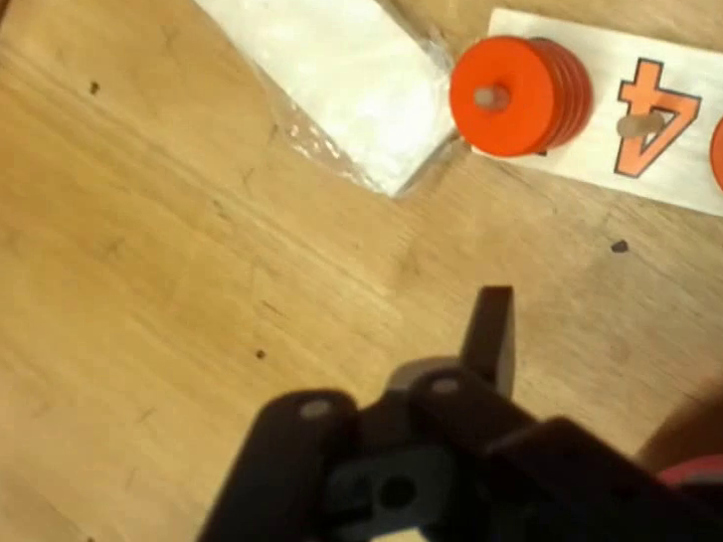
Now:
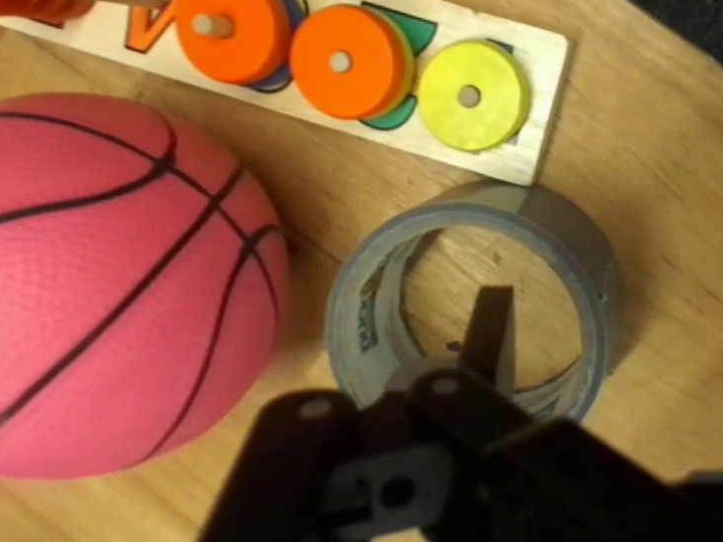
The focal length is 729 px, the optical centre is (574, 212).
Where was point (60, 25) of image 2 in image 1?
[545, 153]
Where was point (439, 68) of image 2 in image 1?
out of view
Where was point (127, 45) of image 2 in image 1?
[617, 170]
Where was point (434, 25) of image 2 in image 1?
out of view
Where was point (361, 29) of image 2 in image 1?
out of view
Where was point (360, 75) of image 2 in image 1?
out of view
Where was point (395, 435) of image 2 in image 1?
on the gripper
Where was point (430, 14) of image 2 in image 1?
out of view
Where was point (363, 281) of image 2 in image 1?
out of view
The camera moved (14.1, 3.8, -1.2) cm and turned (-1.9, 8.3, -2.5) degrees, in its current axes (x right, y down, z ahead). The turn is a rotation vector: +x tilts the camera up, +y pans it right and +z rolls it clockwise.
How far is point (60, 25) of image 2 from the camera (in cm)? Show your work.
Same point in image 1: (545, 153)
Lens distortion: small
Without the rotation = (545, 153) rotated by (1.9, -8.3, 2.5) degrees = (441, 124)
Shift in x = 441 − 60 = 381 px
Pixels from centre = 441 − 574 = -133 px
Depth = (focal length × move right − pixels from centre × move ahead) / shift = (729 × 14.1 − (-133) × (-1.2)) / 381 = (10278.9 − 159.6) / 381 = 10119.3 / 381 = 26.6 cm
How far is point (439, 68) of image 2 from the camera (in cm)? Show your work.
Same point in image 1: out of view, so can't triangulate
Depth by eye ≈ 23.9 cm
